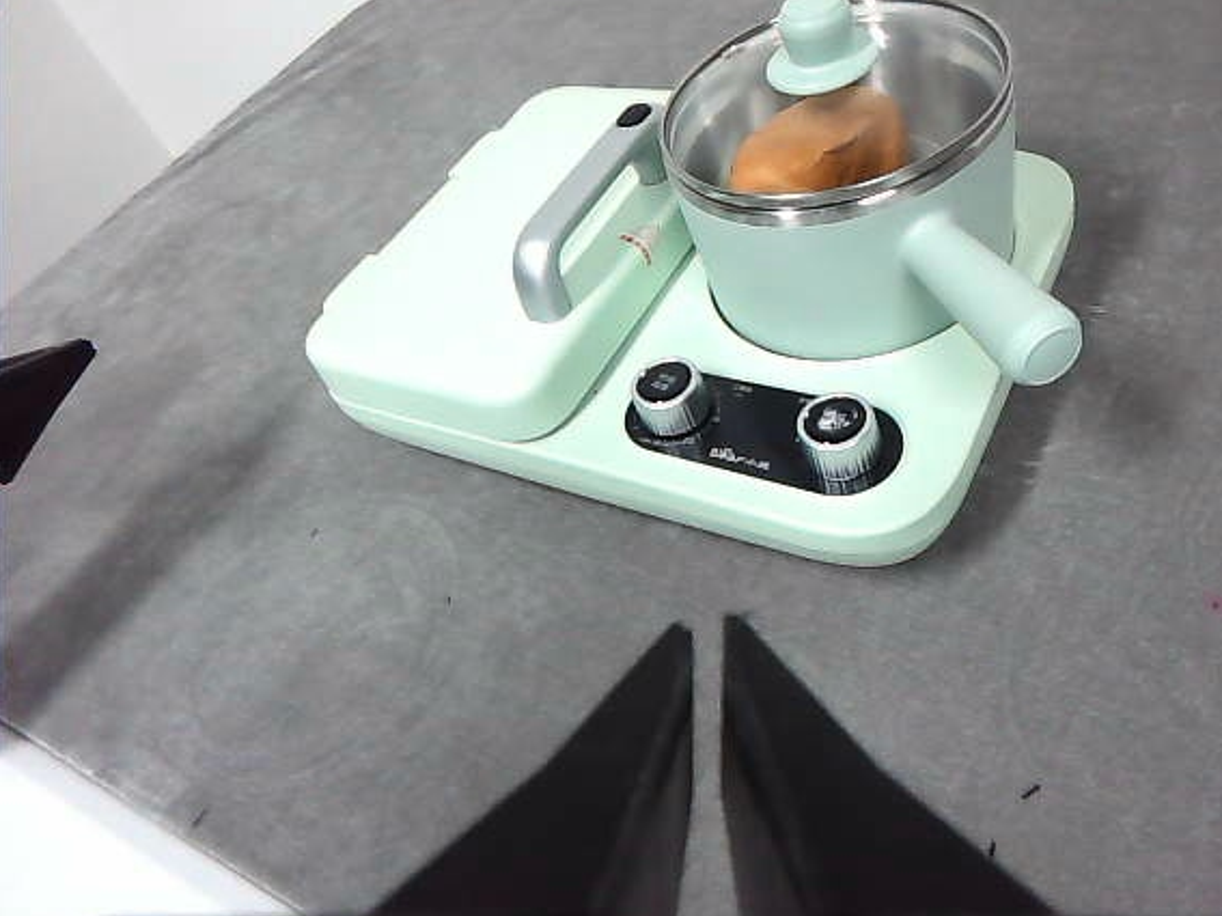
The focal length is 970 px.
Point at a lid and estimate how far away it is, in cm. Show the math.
Position in the image: (932, 52)
Edge pixels: (671, 102), (1009, 102)
Span in the image = 1009 - 671 = 338 px
Actual span ≈ 15.4 cm
Depth = focal length * actual span / span in the image = 970 * 15.4 / 338 = 44.2 cm
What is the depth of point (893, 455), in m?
0.405
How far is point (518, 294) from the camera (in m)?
0.474
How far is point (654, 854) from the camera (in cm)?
8.9
